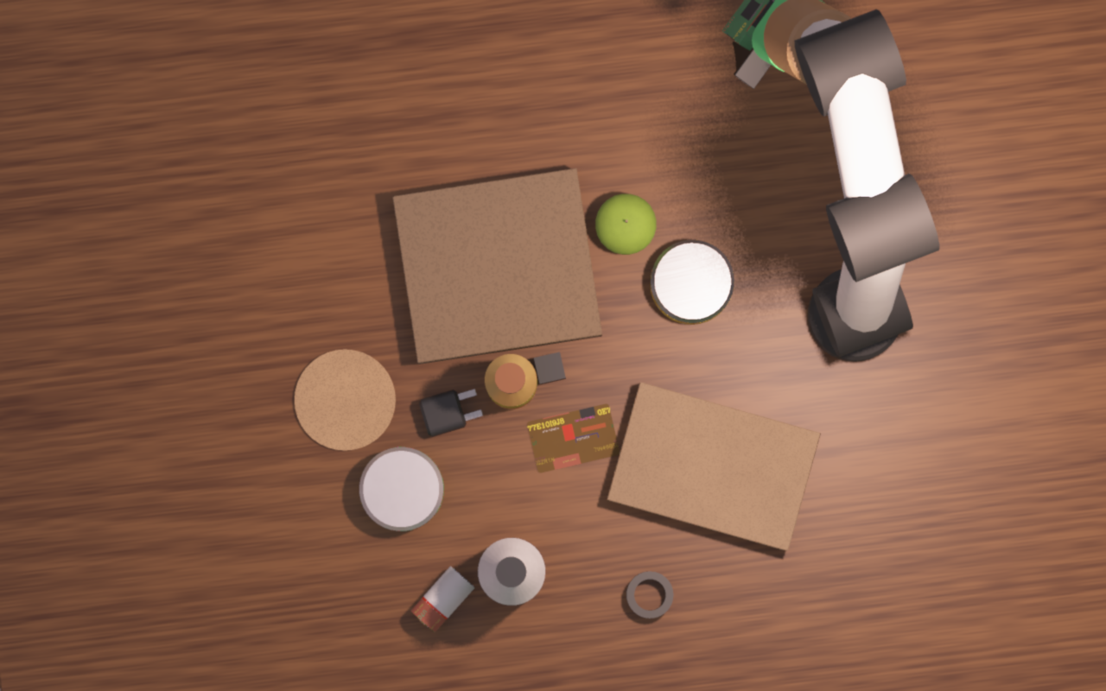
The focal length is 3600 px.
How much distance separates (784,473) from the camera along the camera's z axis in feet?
11.941

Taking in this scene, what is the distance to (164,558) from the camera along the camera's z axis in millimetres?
3668

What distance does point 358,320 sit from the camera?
3681mm

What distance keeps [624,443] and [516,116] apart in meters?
0.356

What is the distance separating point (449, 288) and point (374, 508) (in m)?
0.235

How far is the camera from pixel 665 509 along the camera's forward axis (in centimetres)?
363.8

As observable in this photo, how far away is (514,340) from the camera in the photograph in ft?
11.958

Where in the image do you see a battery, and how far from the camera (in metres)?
(442, 599), 3.633 metres

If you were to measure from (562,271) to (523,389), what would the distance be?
157 millimetres

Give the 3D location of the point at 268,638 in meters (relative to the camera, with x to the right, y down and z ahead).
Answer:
(-0.290, 0.299, 3.664)

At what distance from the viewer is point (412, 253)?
11.974 ft

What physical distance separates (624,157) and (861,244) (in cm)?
60.0

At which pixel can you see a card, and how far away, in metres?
(573,438), 3.674 metres

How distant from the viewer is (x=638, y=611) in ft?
11.963

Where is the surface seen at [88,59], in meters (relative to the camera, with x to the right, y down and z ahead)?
(-0.477, -0.294, 3.695)

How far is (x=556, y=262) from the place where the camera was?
3649 mm
